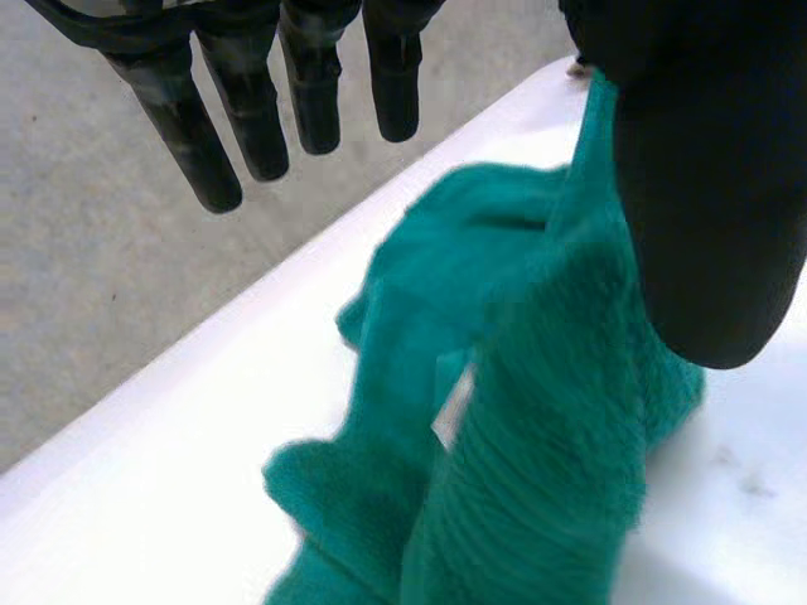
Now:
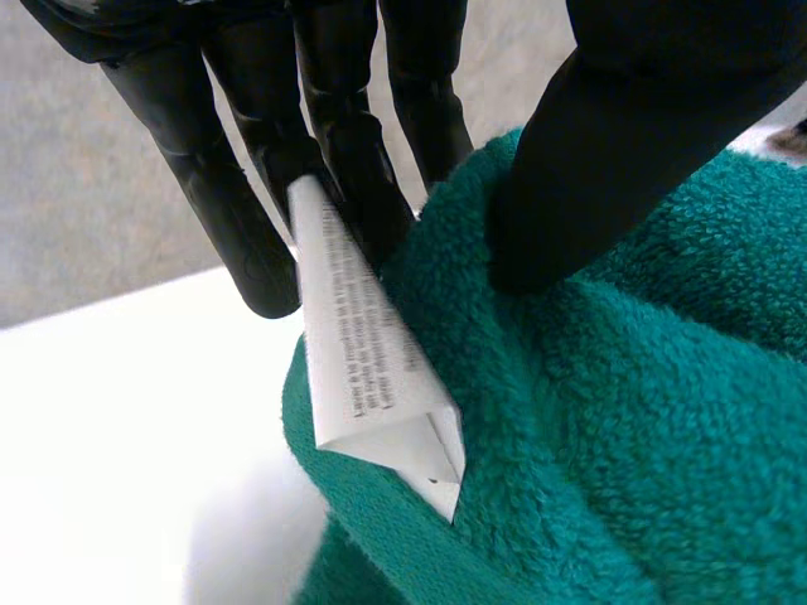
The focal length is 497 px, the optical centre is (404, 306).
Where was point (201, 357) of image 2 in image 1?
[160, 436]
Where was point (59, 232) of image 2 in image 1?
[11, 380]
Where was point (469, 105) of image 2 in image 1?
hidden
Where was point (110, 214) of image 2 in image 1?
[49, 349]
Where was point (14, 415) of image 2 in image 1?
[26, 542]
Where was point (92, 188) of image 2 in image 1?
[24, 333]
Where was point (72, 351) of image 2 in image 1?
[59, 473]
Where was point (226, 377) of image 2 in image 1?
[181, 444]
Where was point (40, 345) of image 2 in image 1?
[32, 480]
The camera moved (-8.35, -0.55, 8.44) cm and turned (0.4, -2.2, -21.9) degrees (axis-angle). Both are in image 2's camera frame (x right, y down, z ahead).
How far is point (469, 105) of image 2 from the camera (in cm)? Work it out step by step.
Match in image 1: hidden, so can't triangulate
Depth ≈ 68.0 cm
